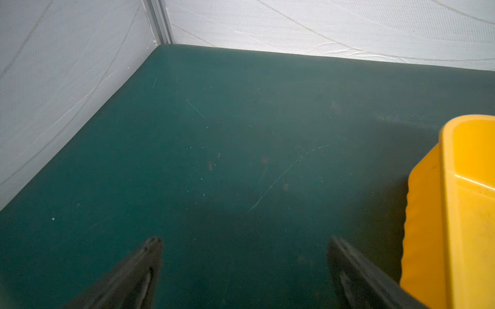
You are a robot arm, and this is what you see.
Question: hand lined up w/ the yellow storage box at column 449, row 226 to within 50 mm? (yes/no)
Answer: no

